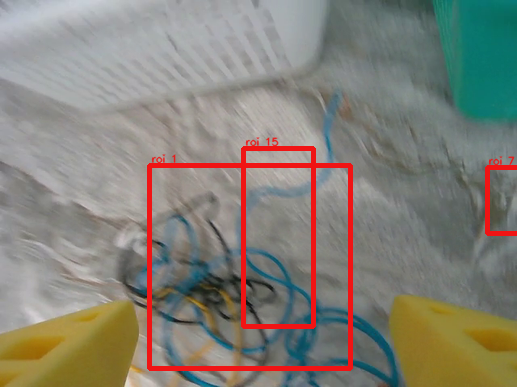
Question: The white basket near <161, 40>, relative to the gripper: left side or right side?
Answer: Left.

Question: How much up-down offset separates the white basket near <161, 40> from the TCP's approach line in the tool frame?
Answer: Up: 75 mm.

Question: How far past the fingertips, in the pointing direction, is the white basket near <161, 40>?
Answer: 112 mm.

